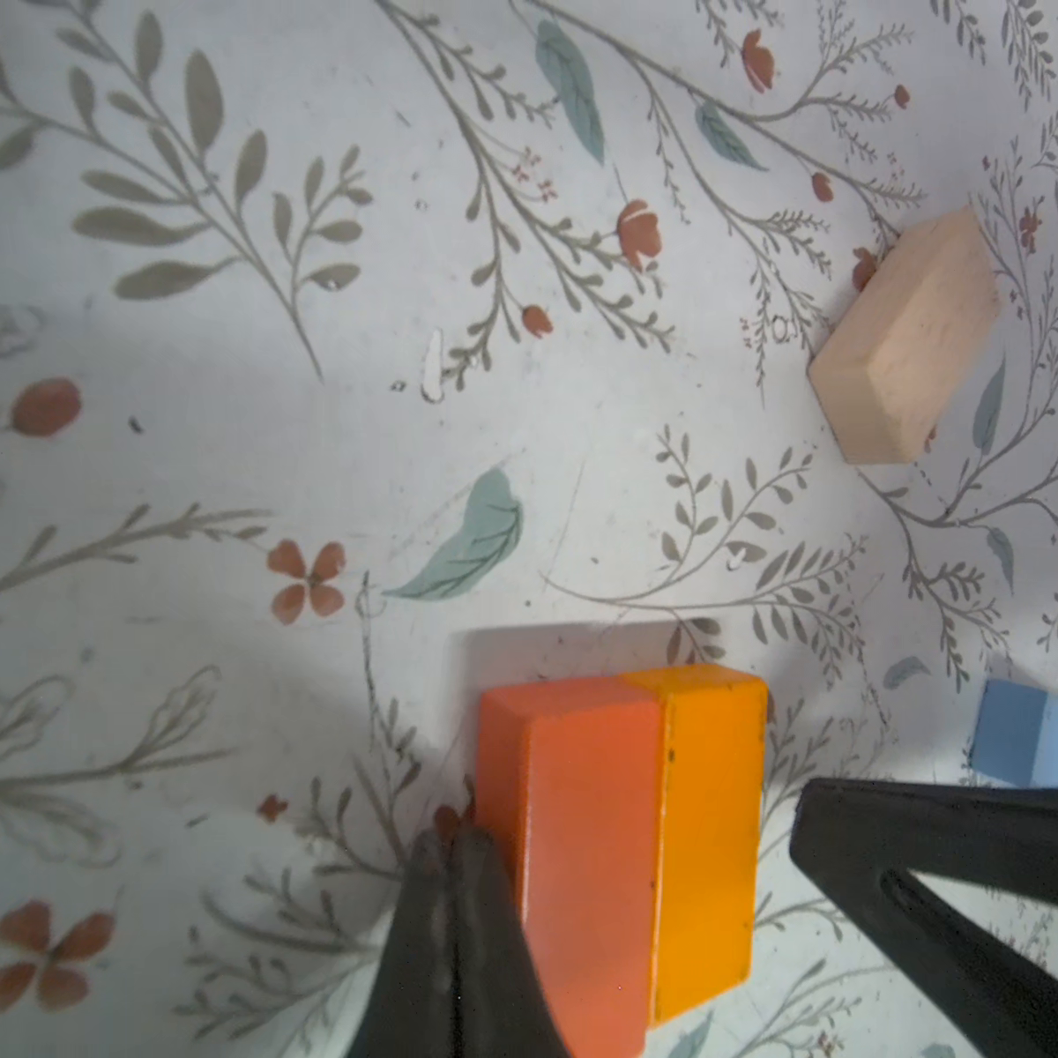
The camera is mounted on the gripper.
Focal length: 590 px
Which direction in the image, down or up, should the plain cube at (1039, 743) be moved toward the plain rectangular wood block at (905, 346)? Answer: Up.
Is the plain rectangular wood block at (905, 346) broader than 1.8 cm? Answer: Yes.
